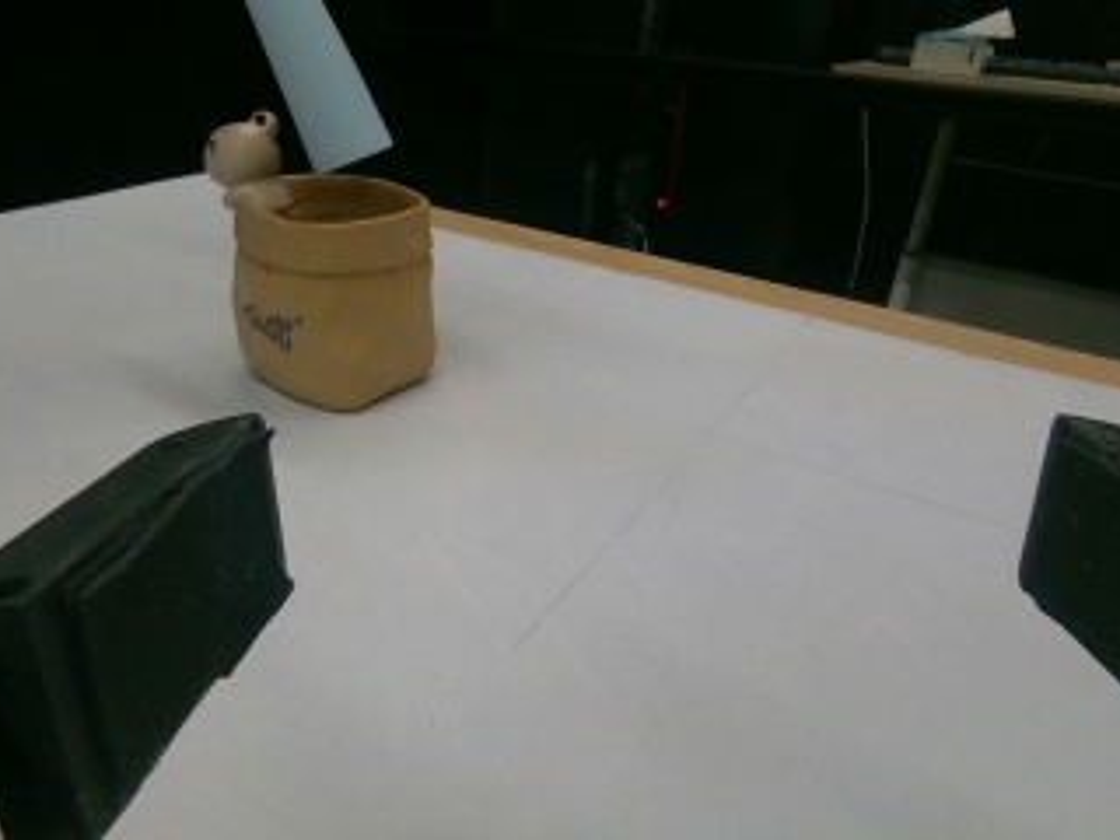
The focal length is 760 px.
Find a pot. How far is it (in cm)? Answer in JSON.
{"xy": [334, 288], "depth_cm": 27.7}
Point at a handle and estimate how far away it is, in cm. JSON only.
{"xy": [313, 78], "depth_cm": 26.6}
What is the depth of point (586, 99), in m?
1.584
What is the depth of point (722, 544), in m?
0.243
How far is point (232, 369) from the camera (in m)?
0.334
